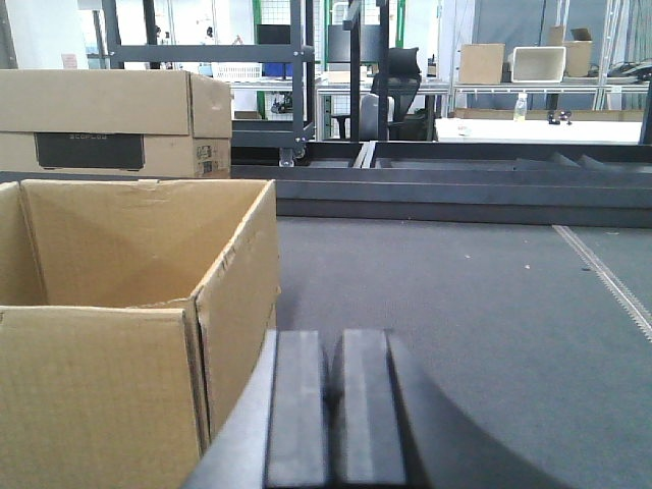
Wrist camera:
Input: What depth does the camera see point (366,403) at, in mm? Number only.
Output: 82
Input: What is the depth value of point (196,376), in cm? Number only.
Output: 31.0
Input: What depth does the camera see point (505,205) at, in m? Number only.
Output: 0.973
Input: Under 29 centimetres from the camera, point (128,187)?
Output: No.
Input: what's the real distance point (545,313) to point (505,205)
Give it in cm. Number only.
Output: 34.3
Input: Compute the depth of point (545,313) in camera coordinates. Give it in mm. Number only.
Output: 673
